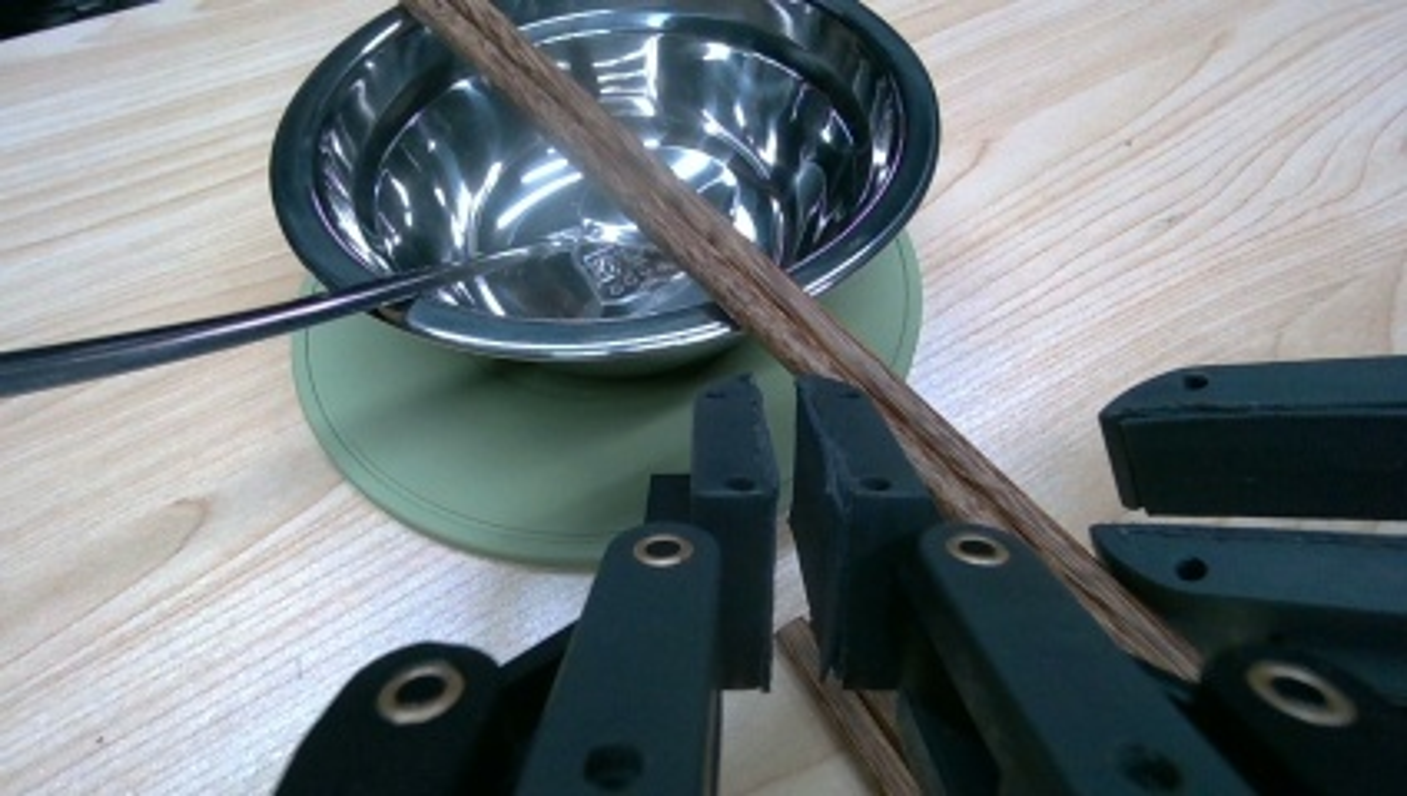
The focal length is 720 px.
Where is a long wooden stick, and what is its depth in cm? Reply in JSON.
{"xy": [731, 273], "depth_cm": 11.0}
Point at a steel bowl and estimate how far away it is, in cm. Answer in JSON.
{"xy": [413, 170], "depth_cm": 17.1}
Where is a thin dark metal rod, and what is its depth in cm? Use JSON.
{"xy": [250, 323], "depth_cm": 9.7}
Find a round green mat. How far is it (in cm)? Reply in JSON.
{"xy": [502, 452], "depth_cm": 15.9}
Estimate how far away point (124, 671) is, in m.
0.14
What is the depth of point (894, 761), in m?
0.12
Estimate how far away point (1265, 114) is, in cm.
22.8
